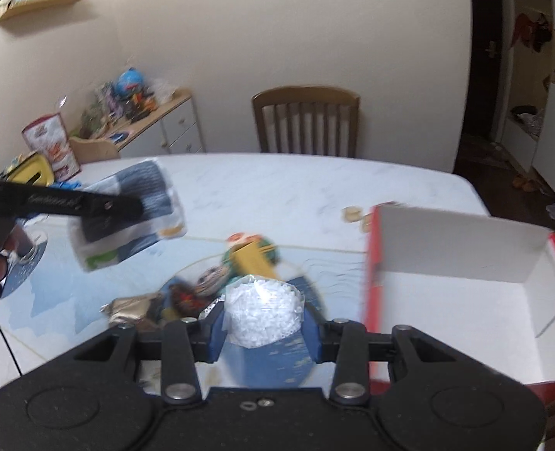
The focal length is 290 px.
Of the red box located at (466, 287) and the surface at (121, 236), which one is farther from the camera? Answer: the red box located at (466, 287)
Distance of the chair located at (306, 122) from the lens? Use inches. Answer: 49.1 in
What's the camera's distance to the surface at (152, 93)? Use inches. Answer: 44.1 in
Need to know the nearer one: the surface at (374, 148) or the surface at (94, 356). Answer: the surface at (94, 356)
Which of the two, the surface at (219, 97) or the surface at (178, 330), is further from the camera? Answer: the surface at (219, 97)
